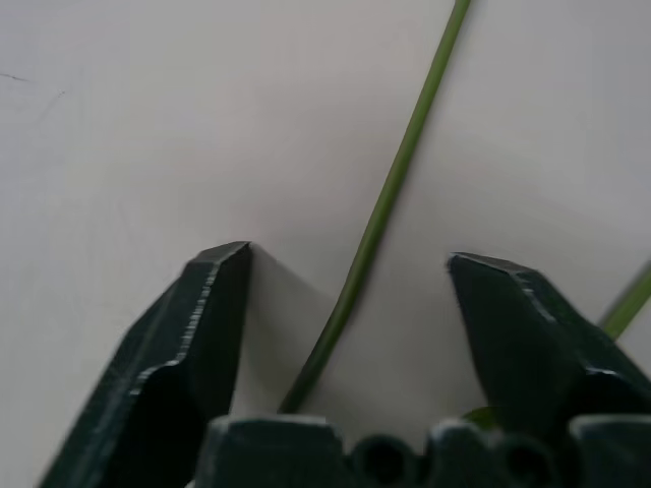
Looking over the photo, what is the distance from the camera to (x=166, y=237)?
0.341 ft

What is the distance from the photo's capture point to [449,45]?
0.354 feet

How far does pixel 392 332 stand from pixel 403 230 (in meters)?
0.03

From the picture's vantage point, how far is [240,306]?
0.09 metres

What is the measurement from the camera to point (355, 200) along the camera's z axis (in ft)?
0.33

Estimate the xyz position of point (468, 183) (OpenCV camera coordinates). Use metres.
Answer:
(0.037, -0.015, 0.102)

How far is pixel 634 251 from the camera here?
9.9 centimetres

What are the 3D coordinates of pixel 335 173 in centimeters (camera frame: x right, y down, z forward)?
(0.3, -1.8, 10.3)

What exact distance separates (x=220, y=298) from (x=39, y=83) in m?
0.10

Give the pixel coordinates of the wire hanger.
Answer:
[385,203]

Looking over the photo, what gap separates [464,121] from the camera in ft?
0.34

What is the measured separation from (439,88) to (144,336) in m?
0.09

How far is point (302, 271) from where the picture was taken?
0.10 meters

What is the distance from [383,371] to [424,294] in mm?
21

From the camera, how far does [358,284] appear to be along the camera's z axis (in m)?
0.10
